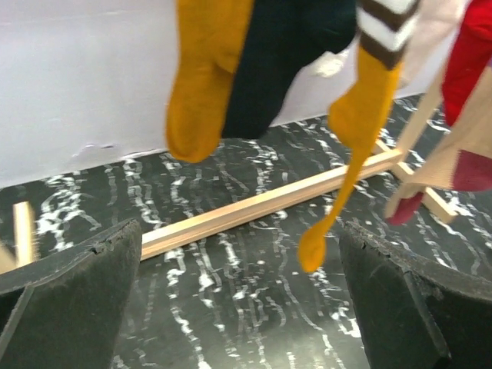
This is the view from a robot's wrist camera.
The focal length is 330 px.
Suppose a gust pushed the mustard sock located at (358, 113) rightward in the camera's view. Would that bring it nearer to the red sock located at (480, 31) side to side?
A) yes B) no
A

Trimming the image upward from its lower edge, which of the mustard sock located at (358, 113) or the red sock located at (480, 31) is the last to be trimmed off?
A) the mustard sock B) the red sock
B

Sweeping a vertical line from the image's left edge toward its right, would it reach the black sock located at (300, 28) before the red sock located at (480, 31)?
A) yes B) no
A

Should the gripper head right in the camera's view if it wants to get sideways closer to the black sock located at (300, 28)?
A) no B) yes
B

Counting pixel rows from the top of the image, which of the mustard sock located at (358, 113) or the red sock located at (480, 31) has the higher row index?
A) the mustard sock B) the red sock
A

